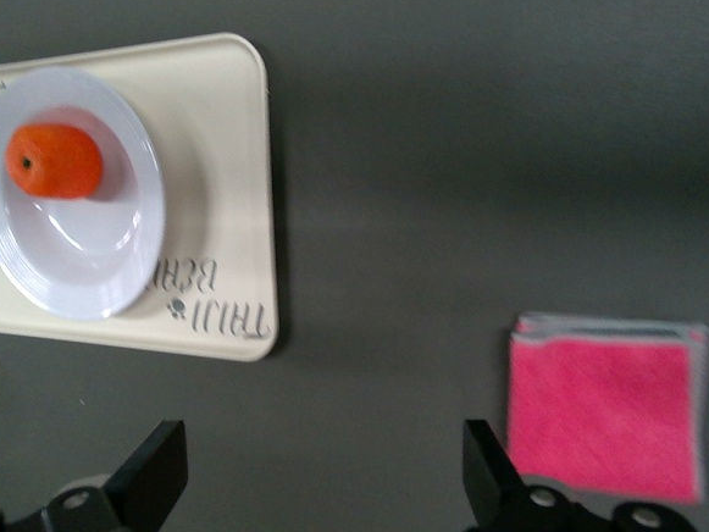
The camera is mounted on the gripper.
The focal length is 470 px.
Input: What depth would a depth sensor at the camera report for the orange near (x=55, y=160)?
Output: approximately 39.0 cm
Input: The plate near (x=88, y=270) or the pink cloth near (x=604, y=402), farther from camera?
Output: the plate
Input: Camera distance of the spot at (x=327, y=460)?
Output: approximately 41.2 cm
Input: How far does the camera sit from the spot at (x=134, y=225)?
Output: approximately 43.3 cm
